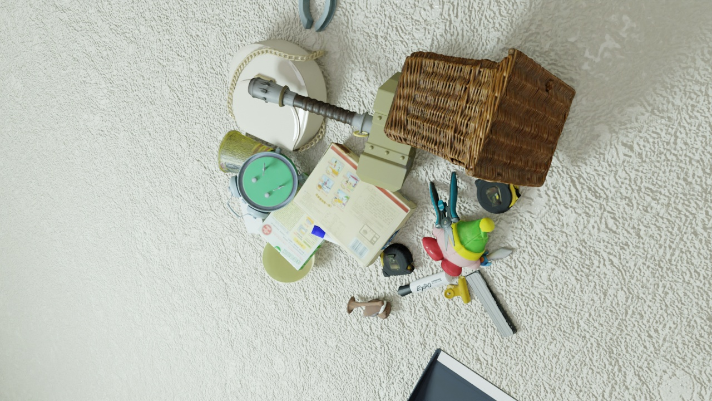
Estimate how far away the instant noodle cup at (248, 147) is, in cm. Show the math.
Opposite edges: (218, 151), (274, 151)
Real size ≈ 12.5 cm
Size in the image = 274 − 218 = 56 px
Focal length ≈ 510 px
Distance from the camera = focal length × real size / size in the image = 510 × 12.5 / 56 = 113.8 cm
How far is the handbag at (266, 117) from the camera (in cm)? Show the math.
Opposite edges: (285, 40), (285, 150)
Real size ≈ 22.5 cm
Size in the image = 150 − 40 = 110 px
Distance from the camera = focal length × real size / size in the image = 510 × 22.5 / 110 = 104.3 cm
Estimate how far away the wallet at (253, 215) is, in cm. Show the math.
Opposite edges: (239, 199), (268, 215)
Real size ≈ 7.7 cm
Size in the image = √((268 − 239)² + (215 − 199)²) = 33 px
Distance from the camera = focal length × real size / size in the image = 510 × 7.7 / 33 = 119.0 cm
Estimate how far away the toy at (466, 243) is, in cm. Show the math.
Opposite edges: (423, 248), (494, 223)
Real size ≈ 13.4 cm
Size in the image = √((494 − 423)² + (248 − 223)²) = 75 px
Distance from the camera = focal length × real size / size in the image = 510 × 13.4 / 75 = 91.1 cm
